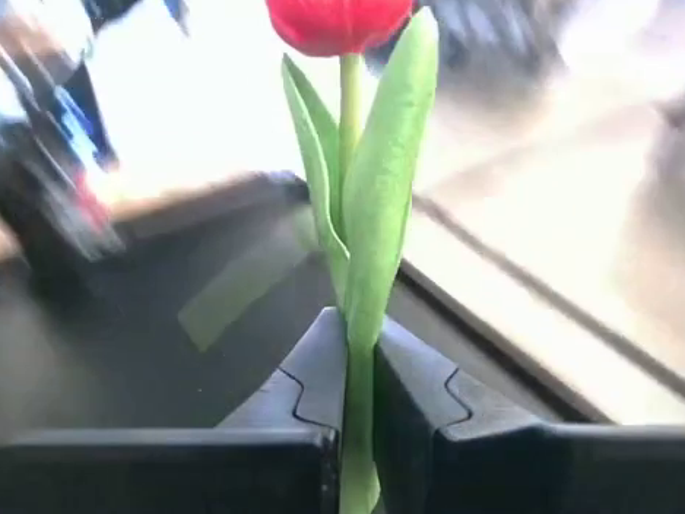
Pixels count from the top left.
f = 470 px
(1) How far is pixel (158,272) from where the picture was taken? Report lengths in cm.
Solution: 57.3
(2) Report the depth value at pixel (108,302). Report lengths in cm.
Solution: 53.0
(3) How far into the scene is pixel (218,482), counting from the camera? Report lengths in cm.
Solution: 3.4
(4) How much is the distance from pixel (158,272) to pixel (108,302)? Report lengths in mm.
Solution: 69
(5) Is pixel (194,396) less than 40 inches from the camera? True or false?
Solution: true
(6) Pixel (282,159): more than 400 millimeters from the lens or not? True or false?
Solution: true
